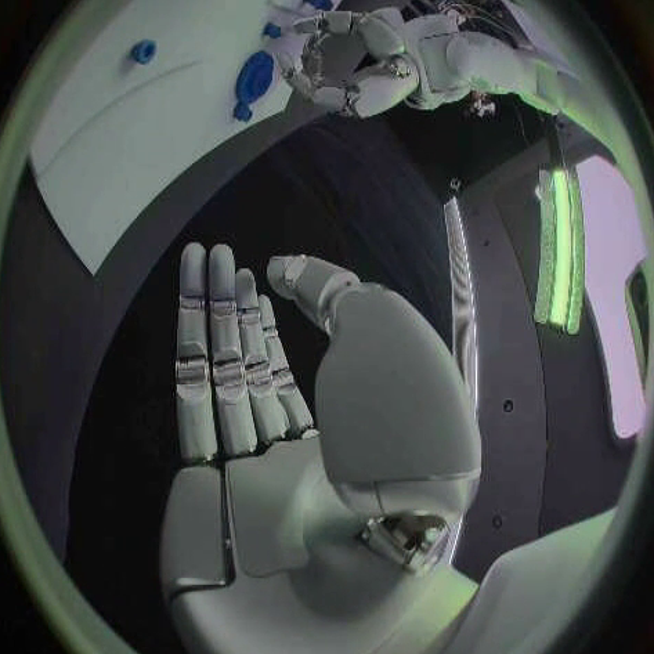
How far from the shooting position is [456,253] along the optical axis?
222.2 centimetres

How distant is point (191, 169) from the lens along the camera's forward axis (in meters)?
0.162

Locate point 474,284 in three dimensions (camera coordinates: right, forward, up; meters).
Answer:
(1.760, 1.805, 0.407)

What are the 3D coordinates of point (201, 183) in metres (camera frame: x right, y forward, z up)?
(-0.180, 0.202, 0.168)

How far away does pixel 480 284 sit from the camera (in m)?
1.733

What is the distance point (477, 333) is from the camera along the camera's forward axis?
159.3 cm

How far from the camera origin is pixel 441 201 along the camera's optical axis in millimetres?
2725

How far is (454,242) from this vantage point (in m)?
2.321

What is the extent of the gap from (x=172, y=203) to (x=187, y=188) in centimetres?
2.9

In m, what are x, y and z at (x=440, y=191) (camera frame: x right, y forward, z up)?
(1.996, 2.608, 1.891)

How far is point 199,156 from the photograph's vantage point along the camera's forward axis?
0.533 ft

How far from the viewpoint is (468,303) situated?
1.829m

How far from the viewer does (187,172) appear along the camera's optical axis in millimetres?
158
